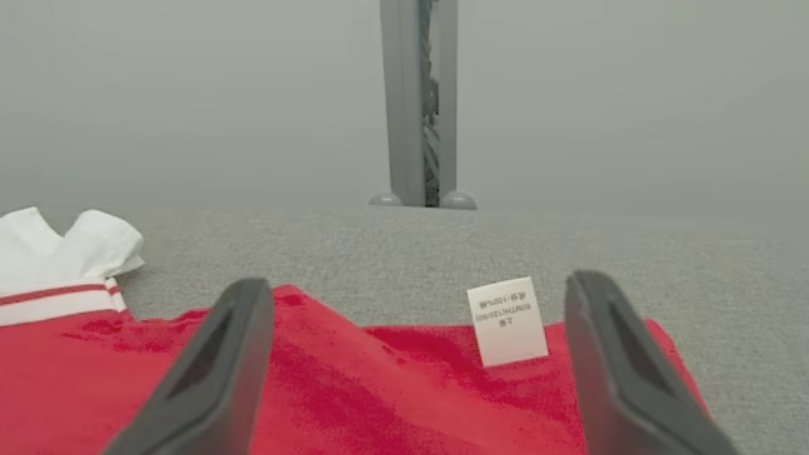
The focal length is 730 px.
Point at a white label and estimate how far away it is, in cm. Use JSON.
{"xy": [504, 309], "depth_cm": 27.1}
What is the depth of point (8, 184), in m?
0.791
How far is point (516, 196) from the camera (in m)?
0.731
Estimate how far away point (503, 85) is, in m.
0.681
